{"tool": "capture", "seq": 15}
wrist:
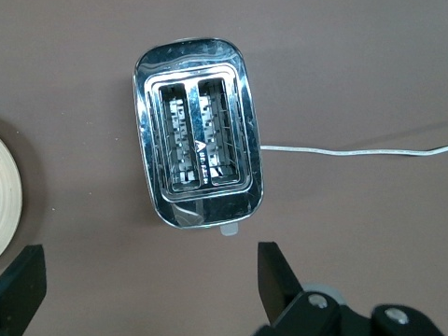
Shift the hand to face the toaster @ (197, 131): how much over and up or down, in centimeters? right: 4.2, up: 0.6
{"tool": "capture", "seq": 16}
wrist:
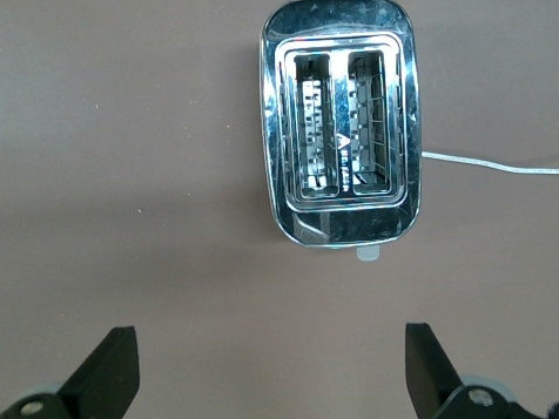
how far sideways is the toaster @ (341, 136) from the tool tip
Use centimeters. right: 5.2
